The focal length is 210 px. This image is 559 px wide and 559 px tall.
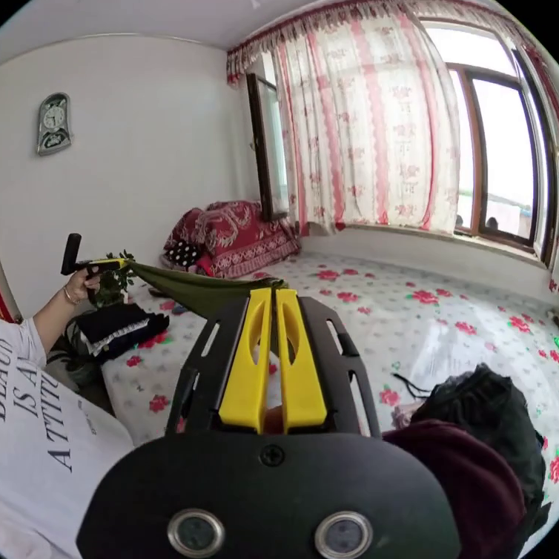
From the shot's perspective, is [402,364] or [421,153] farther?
[421,153]

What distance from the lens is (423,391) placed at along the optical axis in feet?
2.69

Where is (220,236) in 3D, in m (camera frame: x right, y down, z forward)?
(-0.623, -0.461, 2.154)

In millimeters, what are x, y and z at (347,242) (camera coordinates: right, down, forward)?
(869, -471, 2592)

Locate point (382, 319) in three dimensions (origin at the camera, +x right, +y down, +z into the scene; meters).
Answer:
(0.774, 0.284, 1.451)

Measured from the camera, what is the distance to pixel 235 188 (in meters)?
2.81

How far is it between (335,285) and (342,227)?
0.88 meters

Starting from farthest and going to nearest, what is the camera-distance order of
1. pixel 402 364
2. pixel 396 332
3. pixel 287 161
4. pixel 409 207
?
pixel 287 161 > pixel 409 207 > pixel 396 332 > pixel 402 364

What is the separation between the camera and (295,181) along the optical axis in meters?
2.60

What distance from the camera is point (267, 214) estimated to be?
2566 millimetres

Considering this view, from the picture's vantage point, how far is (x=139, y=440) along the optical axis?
2.019ft

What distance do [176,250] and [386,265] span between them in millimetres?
2505

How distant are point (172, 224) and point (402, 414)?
2776mm

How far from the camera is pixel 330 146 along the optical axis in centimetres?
221.4

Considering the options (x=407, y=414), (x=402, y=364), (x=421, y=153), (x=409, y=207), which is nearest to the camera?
(x=407, y=414)

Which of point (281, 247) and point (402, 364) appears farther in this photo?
point (281, 247)

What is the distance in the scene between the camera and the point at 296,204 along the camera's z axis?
273.7 cm

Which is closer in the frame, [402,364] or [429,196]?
[402,364]

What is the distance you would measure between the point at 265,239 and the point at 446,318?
2.16m

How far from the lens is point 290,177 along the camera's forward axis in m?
2.61

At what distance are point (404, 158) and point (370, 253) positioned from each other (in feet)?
3.92

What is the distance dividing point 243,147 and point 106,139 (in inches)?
72.97

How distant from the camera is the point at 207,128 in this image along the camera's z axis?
224.0 centimetres
